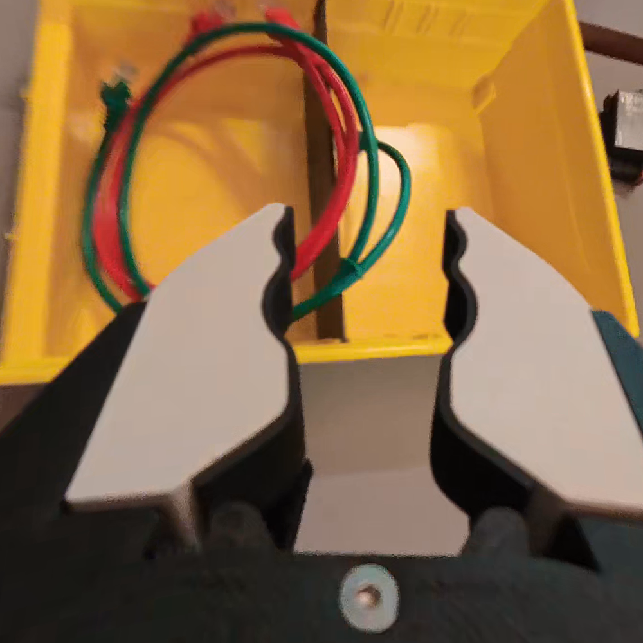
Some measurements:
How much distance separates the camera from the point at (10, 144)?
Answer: ~308 mm
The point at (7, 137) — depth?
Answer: ~308 mm
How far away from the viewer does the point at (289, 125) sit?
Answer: ~333 mm
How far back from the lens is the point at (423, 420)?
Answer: ~330 mm
